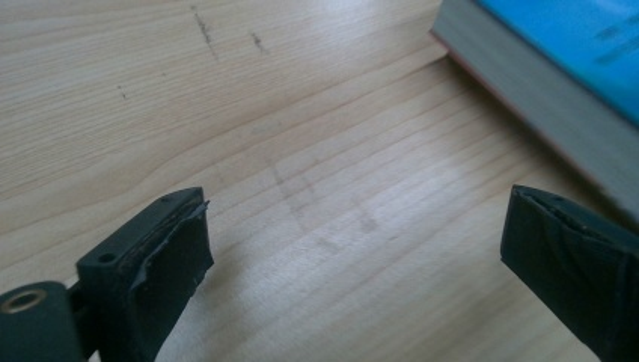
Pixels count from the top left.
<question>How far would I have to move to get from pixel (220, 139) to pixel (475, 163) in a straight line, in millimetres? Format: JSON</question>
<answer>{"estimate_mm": 101}</answer>
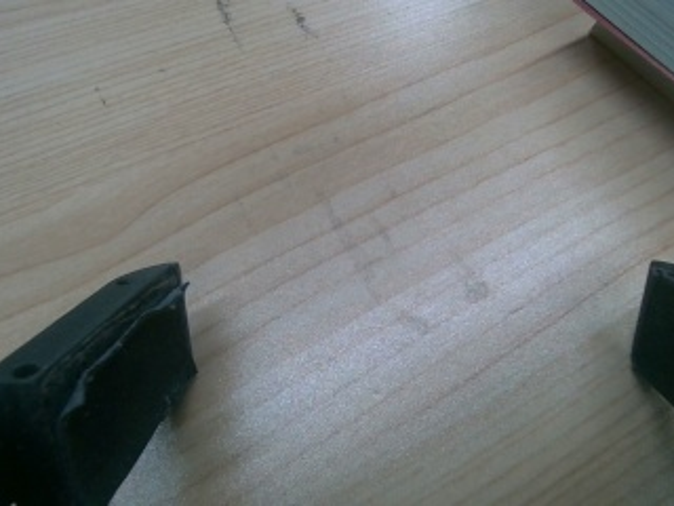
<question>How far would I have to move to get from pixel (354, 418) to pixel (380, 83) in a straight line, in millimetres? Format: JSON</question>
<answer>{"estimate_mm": 91}</answer>
